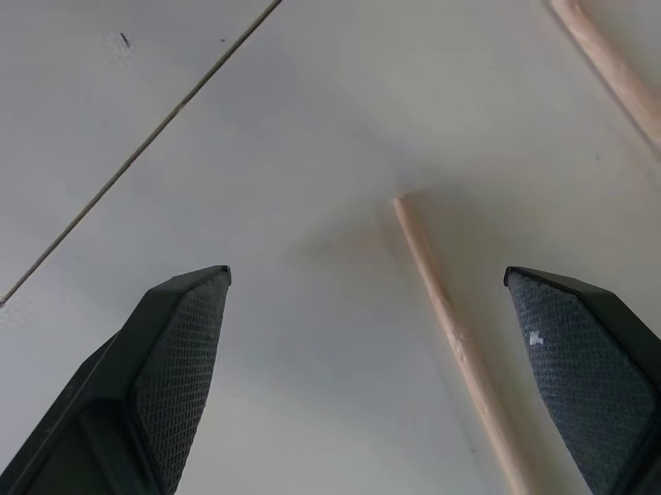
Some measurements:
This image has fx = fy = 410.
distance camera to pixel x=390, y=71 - 11.5 cm
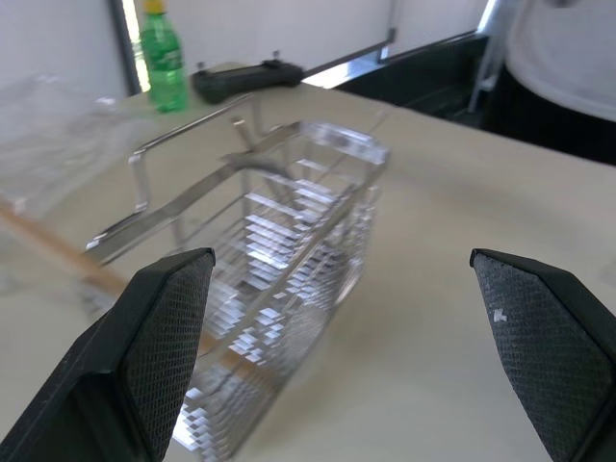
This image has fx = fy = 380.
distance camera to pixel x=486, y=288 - 9.6 cm
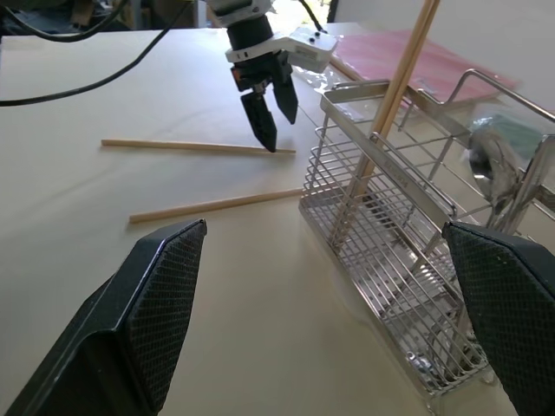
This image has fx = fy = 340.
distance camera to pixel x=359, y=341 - 27.5 cm
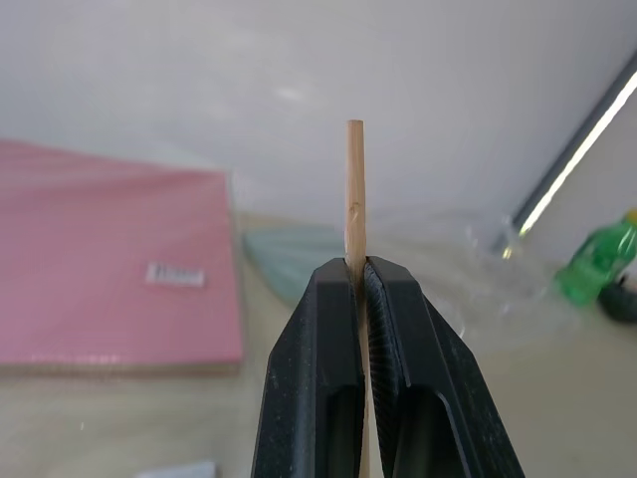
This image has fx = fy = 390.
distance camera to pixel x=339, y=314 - 6.9 cm
